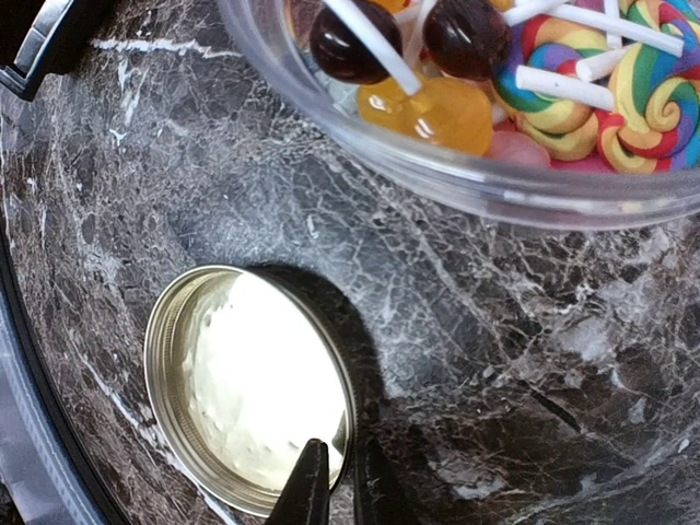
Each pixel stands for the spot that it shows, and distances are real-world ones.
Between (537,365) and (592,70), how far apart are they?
0.065m

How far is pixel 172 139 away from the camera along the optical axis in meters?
0.132

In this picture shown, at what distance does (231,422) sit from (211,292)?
0.151 feet

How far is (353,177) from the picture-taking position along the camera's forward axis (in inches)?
3.88

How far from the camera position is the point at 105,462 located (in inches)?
6.85

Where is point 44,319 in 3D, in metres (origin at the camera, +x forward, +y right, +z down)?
(0.203, -0.205, 0.039)

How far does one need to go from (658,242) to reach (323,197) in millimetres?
88

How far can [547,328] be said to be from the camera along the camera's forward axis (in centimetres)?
7.8

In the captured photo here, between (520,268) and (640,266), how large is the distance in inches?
1.19

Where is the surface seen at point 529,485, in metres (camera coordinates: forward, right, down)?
(0.078, 0.050, 0.058)

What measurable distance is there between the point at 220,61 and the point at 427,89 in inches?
4.13

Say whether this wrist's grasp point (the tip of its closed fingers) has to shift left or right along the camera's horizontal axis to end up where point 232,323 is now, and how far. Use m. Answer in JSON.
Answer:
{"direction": "left", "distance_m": 0.035}

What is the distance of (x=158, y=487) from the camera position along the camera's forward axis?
0.149 meters

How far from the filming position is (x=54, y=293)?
0.627 feet

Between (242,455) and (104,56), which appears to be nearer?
(242,455)

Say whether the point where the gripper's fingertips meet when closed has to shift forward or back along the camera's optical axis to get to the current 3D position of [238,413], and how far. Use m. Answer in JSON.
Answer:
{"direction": "forward", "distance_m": 0.024}

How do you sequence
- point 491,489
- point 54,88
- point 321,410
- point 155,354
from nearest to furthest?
1. point 491,489
2. point 321,410
3. point 155,354
4. point 54,88

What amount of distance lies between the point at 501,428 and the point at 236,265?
91 millimetres

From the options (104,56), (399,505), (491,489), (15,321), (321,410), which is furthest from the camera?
(15,321)

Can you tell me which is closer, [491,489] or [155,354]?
[491,489]

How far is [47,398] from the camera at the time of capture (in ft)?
0.702

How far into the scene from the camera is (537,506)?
77 mm

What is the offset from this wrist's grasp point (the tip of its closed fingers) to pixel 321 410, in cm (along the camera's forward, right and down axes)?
(1.0, -0.6, -0.9)

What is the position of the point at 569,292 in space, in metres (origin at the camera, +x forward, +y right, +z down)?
(0.075, 0.053, 0.007)

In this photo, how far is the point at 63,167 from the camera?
0.599 ft

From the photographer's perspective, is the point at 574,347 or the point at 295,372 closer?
the point at 574,347

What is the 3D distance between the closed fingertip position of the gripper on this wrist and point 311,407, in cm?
1.7
